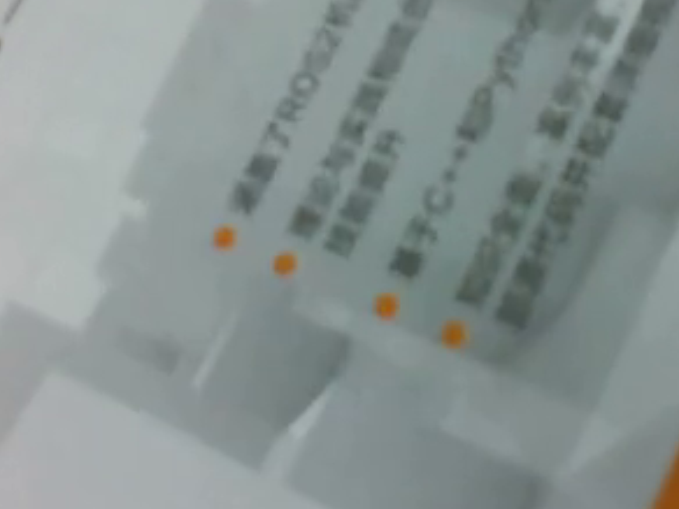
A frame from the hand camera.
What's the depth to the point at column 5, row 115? 17.1 centimeters
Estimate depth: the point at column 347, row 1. 15.9 centimeters
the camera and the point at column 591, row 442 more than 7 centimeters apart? yep
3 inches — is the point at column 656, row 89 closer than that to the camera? nope
